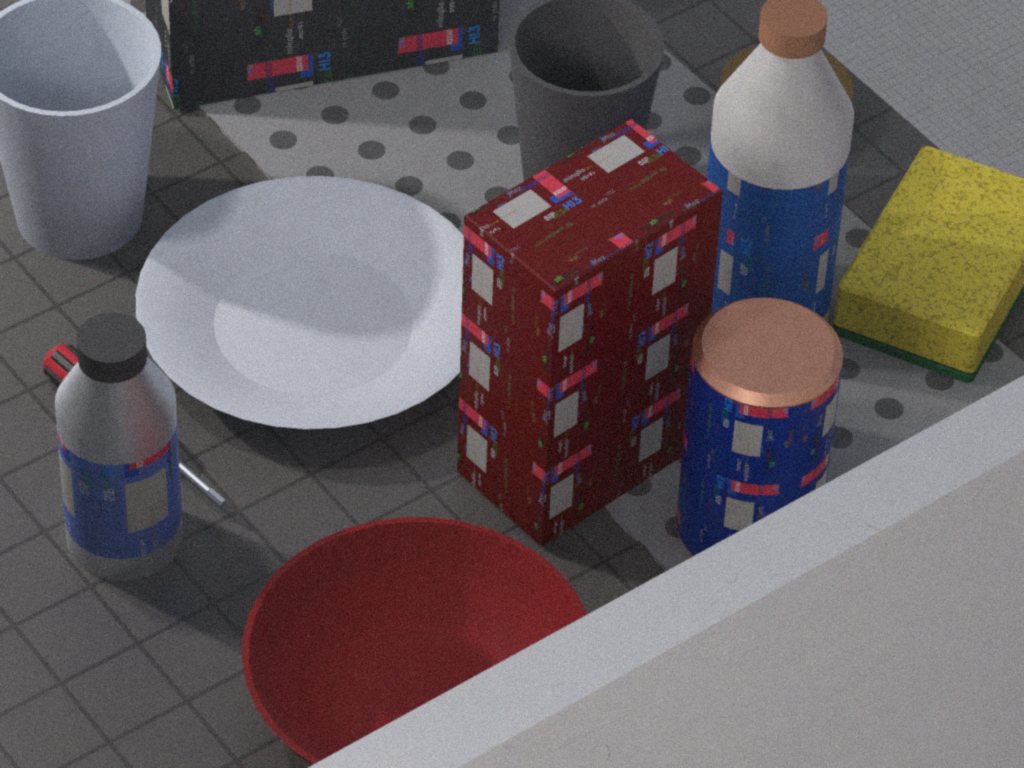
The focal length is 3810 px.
Point (637, 319) has a depth from the camera of 1.68 m.
The z-distance from the camera to the bowl located at (391, 624) is 1.70 m.
Measured from the camera, the can located at (755, 416) is 1.64 m away.
The camera depth at the bottle located at (118, 453) is 1.66 m.
